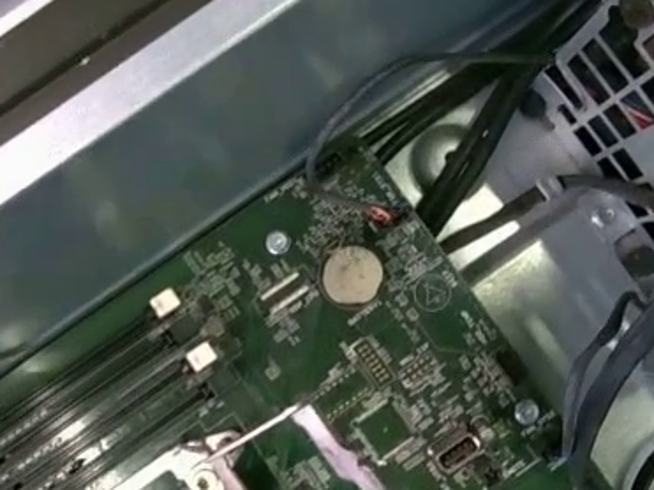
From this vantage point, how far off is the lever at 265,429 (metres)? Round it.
0.23

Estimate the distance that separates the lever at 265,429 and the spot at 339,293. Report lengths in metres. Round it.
0.05

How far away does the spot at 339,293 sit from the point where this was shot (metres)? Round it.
0.23

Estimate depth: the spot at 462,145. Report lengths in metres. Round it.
0.25

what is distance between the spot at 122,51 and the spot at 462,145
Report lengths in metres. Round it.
0.18

